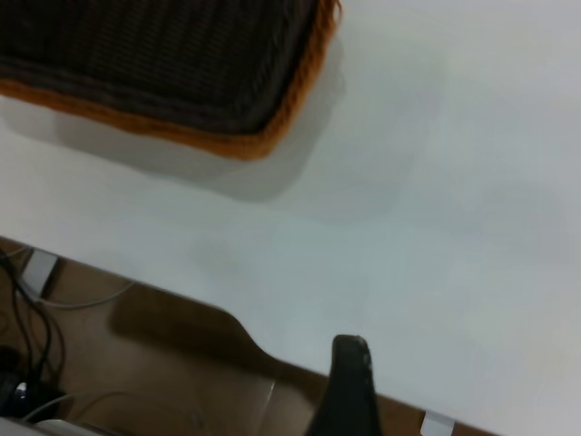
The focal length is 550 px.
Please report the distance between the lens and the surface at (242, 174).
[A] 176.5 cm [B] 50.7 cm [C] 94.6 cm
[B]
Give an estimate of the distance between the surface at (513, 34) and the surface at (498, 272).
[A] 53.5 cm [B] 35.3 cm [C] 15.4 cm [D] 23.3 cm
[D]
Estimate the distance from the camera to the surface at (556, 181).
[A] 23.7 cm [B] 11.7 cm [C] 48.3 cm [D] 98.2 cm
[C]
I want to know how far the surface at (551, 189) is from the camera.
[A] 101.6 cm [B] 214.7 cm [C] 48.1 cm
[C]
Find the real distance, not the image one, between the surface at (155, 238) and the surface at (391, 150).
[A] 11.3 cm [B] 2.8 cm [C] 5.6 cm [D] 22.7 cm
[D]
